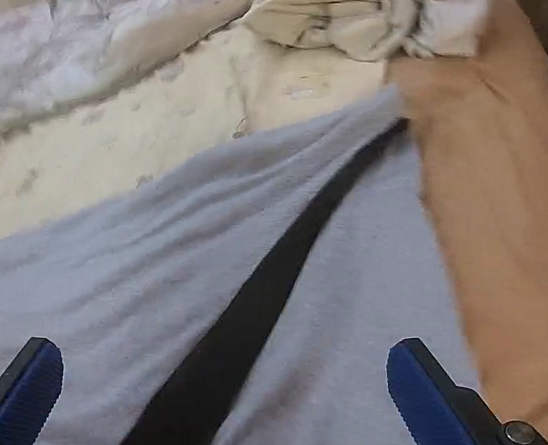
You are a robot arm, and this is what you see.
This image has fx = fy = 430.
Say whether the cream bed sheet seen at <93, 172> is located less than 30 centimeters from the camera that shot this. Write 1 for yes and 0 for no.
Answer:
0
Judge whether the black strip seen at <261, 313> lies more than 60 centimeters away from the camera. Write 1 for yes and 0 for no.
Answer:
0
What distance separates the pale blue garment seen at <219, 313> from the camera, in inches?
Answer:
10.2 inches, roughly.
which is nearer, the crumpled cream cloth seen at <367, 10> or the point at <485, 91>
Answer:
The point at <485, 91>, it seems.
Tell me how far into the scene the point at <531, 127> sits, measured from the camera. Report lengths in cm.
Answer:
Depth: 26.5 centimeters.
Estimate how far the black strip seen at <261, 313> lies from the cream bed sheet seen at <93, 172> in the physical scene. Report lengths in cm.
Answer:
Roughly 33.4 centimeters.
